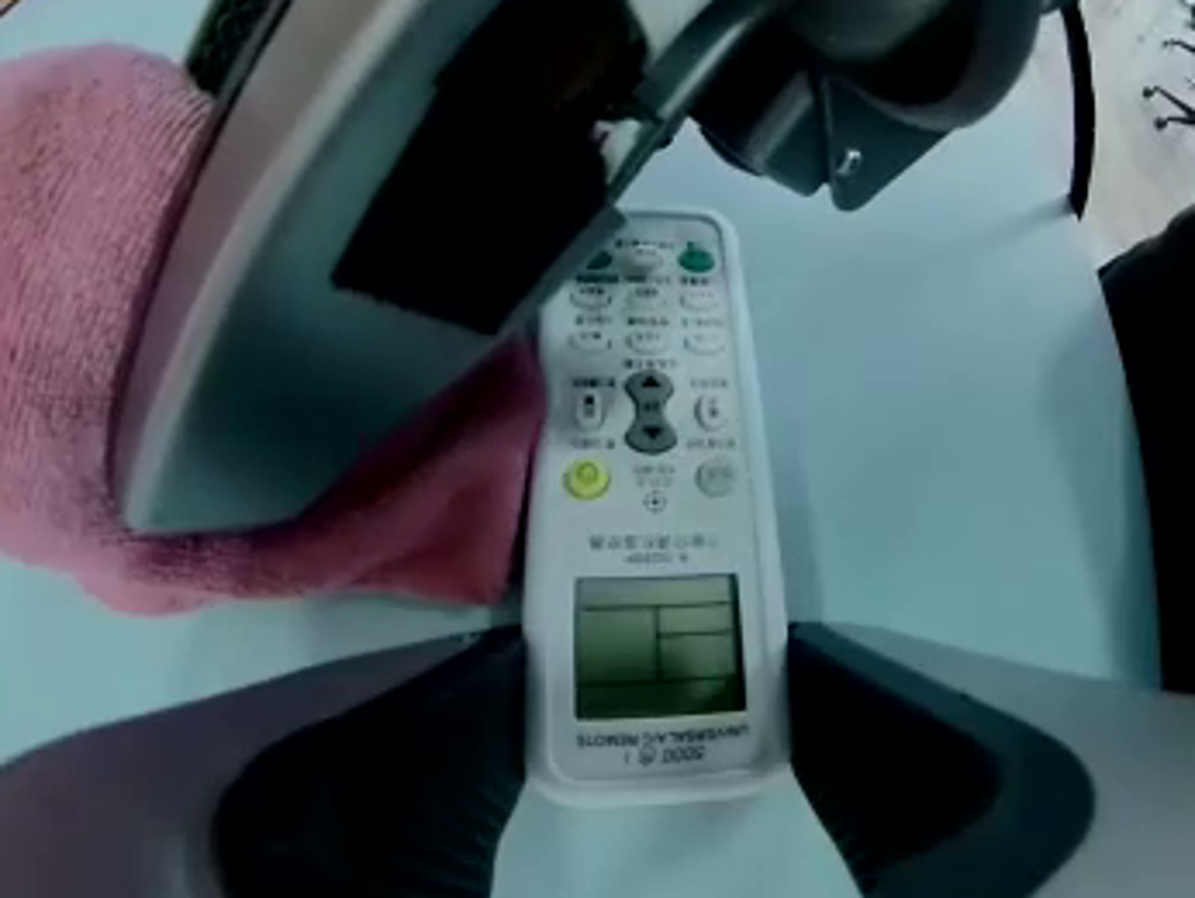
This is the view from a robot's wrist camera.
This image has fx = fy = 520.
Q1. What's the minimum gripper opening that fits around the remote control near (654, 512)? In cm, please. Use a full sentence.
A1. To grasp the remote control near (654, 512), the gripper must open about 3.6 centimeters.

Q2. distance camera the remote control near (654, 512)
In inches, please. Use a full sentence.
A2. Measured from the camera, the remote control near (654, 512) is 3.0 inches away.

